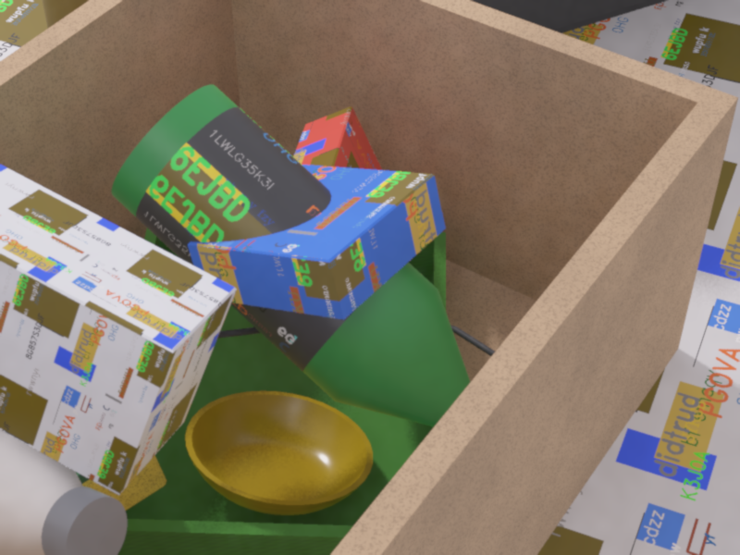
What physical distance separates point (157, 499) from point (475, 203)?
234 mm

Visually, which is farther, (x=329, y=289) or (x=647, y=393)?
(x=647, y=393)

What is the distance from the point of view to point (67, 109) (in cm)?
67.1

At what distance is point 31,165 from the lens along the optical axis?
666 millimetres

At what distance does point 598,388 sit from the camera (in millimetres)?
614

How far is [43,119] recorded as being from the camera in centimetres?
66.0

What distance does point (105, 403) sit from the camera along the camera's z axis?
1.610 feet

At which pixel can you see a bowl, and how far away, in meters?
[278,451], 0.674 meters

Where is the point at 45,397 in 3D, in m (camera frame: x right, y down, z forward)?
(-0.119, 0.044, 0.498)

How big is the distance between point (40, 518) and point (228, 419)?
0.608ft

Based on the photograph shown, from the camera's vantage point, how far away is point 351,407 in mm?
700

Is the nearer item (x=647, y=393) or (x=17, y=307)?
(x=17, y=307)

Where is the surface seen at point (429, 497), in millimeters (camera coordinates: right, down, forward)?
(20, 75, 463)

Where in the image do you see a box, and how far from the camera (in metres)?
[332, 244], 0.550 metres

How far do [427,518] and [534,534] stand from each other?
16.3cm

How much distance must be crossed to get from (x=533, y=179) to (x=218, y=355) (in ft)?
0.63

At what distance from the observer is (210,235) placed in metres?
0.58

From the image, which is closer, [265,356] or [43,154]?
[43,154]

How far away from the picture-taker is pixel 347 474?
65.5 cm
